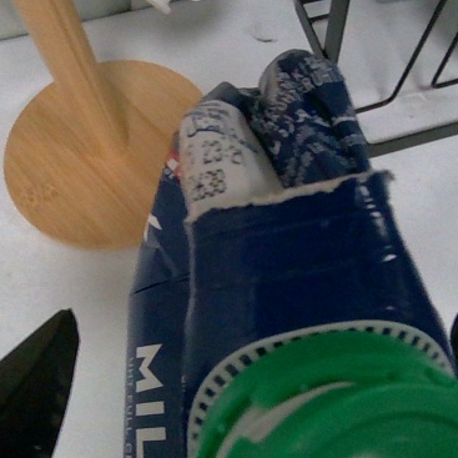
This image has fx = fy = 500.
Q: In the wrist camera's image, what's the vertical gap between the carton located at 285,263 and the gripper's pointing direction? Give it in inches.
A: About 1.3 inches up.
